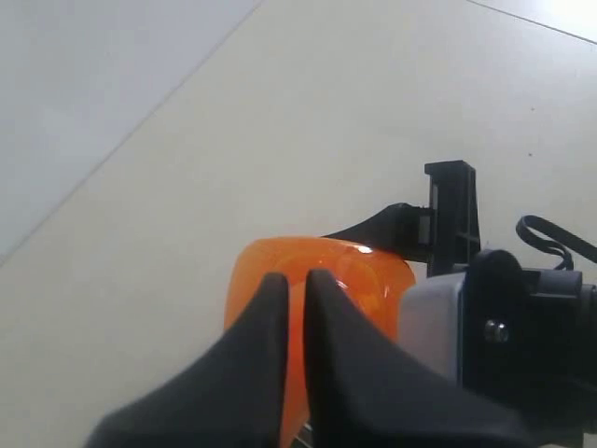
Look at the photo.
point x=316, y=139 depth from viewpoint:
0.50 m.
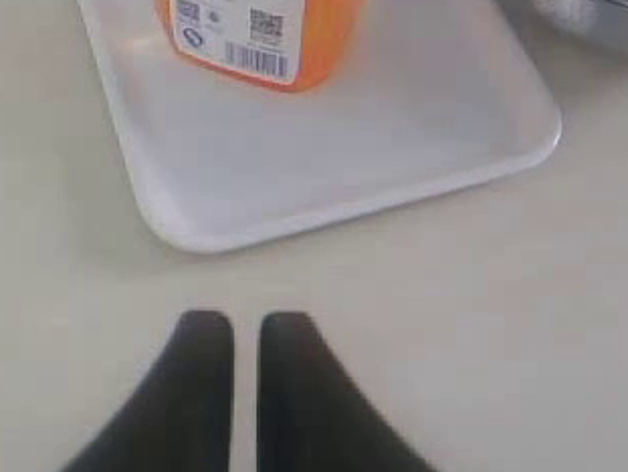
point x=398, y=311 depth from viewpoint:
0.41 m.
